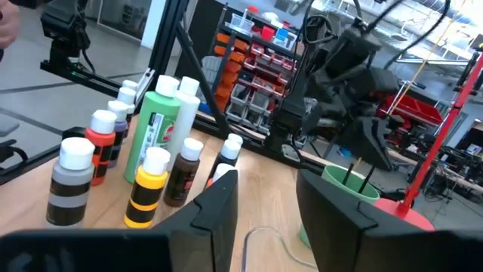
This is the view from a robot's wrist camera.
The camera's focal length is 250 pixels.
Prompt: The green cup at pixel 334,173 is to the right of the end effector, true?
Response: yes

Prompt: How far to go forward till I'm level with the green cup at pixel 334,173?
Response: Around 0.249 meters forward.

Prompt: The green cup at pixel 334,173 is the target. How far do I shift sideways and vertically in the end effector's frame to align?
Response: Go 0.135 meters right and 0.134 meters down.

